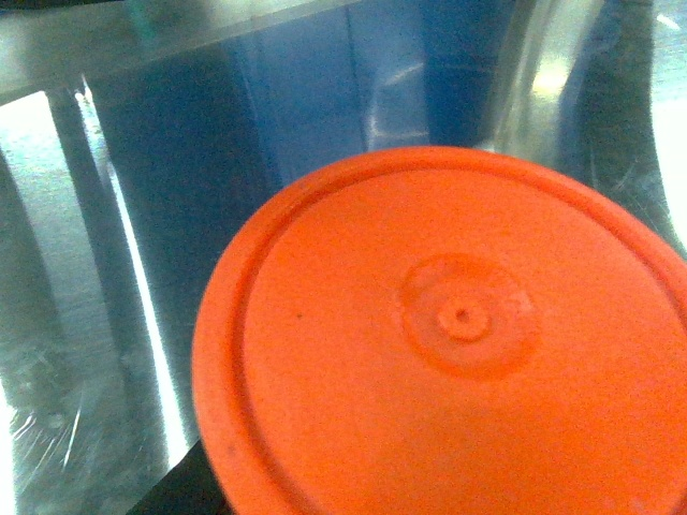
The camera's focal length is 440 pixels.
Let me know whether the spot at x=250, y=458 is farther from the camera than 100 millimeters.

no

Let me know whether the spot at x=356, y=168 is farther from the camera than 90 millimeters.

no

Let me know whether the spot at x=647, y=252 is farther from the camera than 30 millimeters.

yes

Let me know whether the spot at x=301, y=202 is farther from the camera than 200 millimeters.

no

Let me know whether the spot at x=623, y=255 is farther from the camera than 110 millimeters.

no

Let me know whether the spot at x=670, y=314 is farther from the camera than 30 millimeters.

yes

